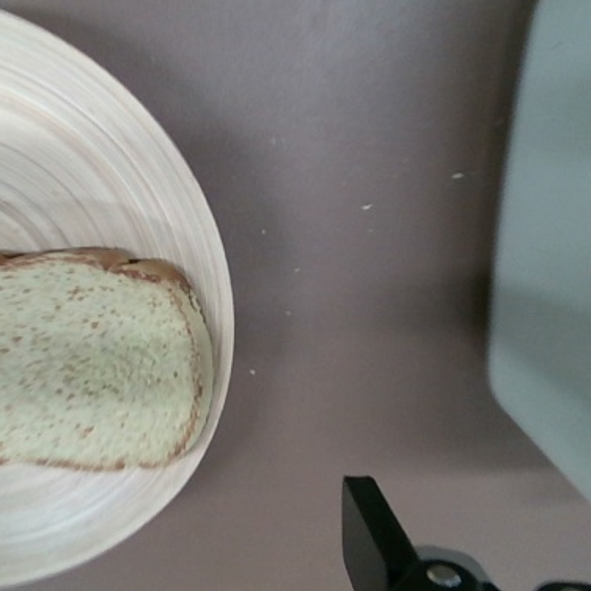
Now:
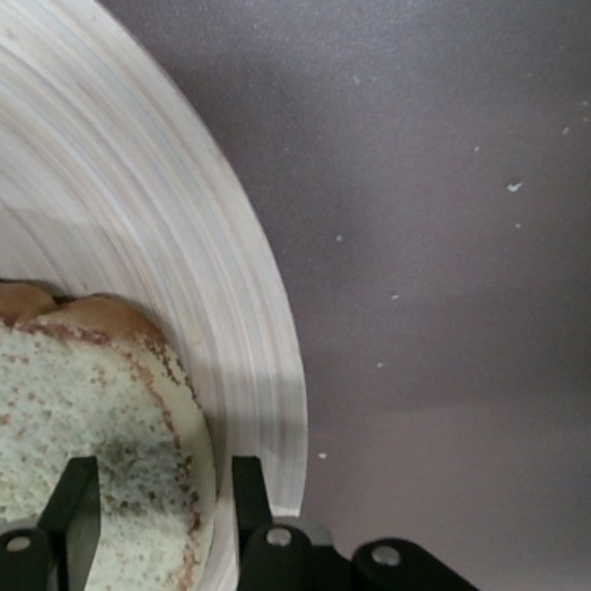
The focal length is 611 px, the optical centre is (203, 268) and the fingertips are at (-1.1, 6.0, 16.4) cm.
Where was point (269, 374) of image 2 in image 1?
[217, 315]
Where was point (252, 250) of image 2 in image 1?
[209, 234]
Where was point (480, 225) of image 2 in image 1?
[346, 228]
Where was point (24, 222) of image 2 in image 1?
[85, 210]
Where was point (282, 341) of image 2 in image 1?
[223, 294]
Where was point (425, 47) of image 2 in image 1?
[313, 124]
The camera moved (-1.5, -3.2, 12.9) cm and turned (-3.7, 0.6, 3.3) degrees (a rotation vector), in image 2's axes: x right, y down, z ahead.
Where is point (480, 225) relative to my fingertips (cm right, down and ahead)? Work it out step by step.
In image 1: (346, 228)
Lens distortion: small
Without the rotation = (346, 228) rotated by (3.7, -0.6, -3.3) degrees = (337, 180)
Shift in x = 337 - 480 = -143 px
Pixels from centre = 337 - 203 = 134 px
Depth = (focal length * move right - pixels from centre * move ahead) / shift = (611 * (-1.5) - 134 * 12.9) / (-143) = (-916.5 - 1728.6) / (-143) = -2645.1 / (-143) = 18.5 cm
Right of the camera = (x - centre x) * depth / focal length = (480 - 203) * 18.5 / 611 = 8.4 cm
Down from the camera = (y - centre y) * depth / focal length = (225 - 268) * 18.5 / 611 = -1.3 cm
Offset = (right, down, depth) - fingertips = (8.4, -1.3, 18.5) - (-1.1, 6.0, 16.4) = (9.5, -7.3, 2.1) cm
Between the fingers? no
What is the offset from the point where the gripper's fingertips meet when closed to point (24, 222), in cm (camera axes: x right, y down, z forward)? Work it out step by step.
In image 1: (85, 210)
Lens distortion: small
Without the rotation = (85, 210) rotated by (3.7, -0.6, -3.3) degrees = (73, 177)
Shift in x = 73 - 24 = 49 px
Pixels from centre = 73 - 203 = -130 px
Depth = (focal length * move right - pixels from centre * move ahead) / shift = (611 * (-1.5) - (-130) * 12.9) / 49 = (-916.5 - (-1677)) / 49 = 760.5 / 49 = 15.5 cm
Right of the camera = (x - centre x) * depth / focal length = (24 - 203) * 15.5 / 611 = -4.5 cm
Down from the camera = (y - centre y) * depth / focal length = (222 - 268) * 15.5 / 611 = -1.2 cm
Offset = (right, down, depth) - fingertips = (-4.5, -1.2, 15.5) - (-1.1, 6.0, 16.4) = (-3.4, -7.2, -0.9) cm
Between the fingers? no
